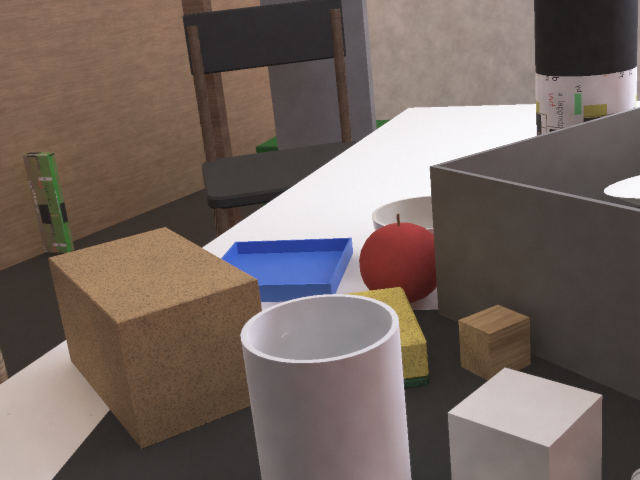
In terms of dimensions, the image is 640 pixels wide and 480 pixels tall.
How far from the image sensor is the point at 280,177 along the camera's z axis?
1999mm

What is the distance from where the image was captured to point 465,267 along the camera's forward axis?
1.988ft

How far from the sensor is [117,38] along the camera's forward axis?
3322 mm

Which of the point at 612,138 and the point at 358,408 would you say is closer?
the point at 358,408

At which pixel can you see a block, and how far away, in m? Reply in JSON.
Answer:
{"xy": [494, 341], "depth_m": 0.532}

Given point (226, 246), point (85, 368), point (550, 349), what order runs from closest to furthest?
point (550, 349)
point (85, 368)
point (226, 246)

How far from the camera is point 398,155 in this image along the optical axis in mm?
1166

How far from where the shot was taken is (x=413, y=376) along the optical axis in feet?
1.772

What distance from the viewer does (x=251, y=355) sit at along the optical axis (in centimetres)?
38.3

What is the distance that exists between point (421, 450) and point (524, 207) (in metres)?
0.174

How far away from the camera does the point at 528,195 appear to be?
534mm

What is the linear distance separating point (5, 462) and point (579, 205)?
0.387 m

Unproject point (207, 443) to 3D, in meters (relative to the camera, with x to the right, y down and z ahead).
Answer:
(-0.069, 0.125, 0.505)

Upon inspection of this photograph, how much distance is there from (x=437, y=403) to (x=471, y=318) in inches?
2.59

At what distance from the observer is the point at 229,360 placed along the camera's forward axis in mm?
525

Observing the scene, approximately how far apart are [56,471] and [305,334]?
7.21 inches

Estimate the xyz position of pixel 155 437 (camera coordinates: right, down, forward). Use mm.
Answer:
(-102, 122, 509)

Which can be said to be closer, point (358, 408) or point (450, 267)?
point (358, 408)

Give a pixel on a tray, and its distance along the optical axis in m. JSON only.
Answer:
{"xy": [293, 266], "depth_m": 0.777}
